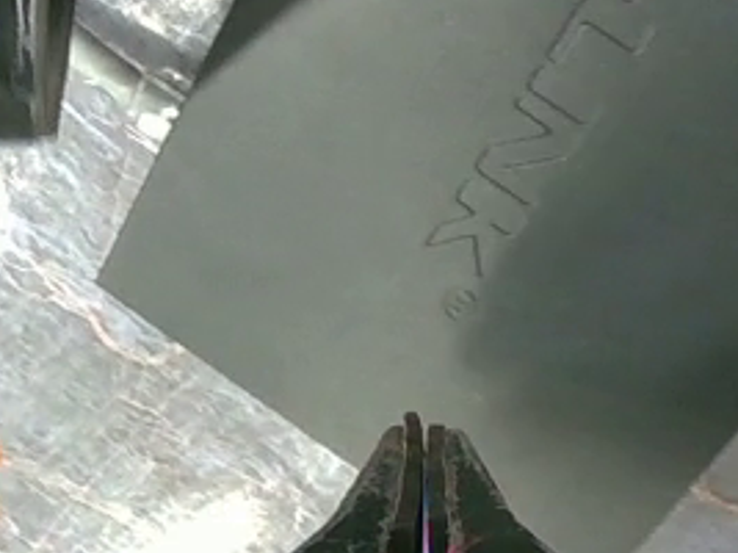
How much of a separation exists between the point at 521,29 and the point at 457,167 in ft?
0.073

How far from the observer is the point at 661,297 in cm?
15.6

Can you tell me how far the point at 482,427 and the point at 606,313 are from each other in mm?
28

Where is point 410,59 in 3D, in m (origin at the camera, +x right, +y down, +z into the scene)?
(0.006, -0.032, 0.158)

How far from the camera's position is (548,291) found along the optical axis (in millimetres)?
162

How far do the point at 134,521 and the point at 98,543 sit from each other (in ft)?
0.039

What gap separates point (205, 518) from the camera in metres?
0.227

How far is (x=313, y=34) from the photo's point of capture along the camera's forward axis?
16.2 centimetres

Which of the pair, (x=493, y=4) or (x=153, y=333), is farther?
(x=153, y=333)

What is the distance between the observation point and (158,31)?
0.198m

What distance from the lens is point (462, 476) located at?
12.2 cm

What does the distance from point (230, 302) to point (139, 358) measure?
49 millimetres

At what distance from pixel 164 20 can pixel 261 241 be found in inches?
1.97

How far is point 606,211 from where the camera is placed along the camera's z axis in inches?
6.12

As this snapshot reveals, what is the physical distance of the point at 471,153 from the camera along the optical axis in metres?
0.159

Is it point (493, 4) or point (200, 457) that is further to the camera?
point (200, 457)

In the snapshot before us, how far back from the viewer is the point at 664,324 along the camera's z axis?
157 mm

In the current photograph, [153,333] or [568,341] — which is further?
[153,333]

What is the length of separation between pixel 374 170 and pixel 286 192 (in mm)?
15

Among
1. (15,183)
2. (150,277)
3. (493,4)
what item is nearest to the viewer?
(493,4)

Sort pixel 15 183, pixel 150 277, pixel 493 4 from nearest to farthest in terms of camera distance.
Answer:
pixel 493 4 < pixel 150 277 < pixel 15 183

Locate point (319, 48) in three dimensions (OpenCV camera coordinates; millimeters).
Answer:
(-7, -34, 162)

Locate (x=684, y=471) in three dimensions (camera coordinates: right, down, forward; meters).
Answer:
(0.049, 0.030, 0.163)
